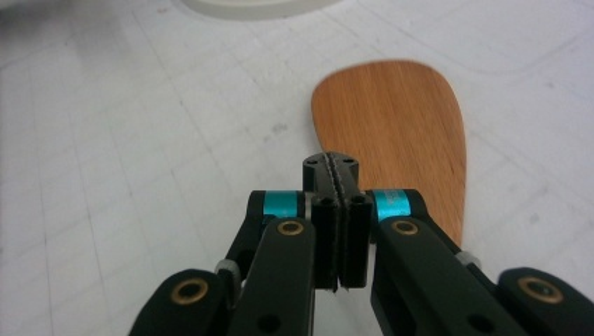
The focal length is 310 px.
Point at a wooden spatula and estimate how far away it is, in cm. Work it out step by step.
Location: (387, 109)
Opposite edges: (318, 84), (465, 168)
Span in the image = √((465 − 318)² + (168 − 84)²) = 169 px
Physical span ≈ 9.3 cm
Depth = focal length × physical span / span in the image = 310 × 9.3 / 169 = 17.1 cm
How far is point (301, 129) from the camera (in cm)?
17.1
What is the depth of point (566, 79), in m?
0.162
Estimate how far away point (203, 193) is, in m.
0.157
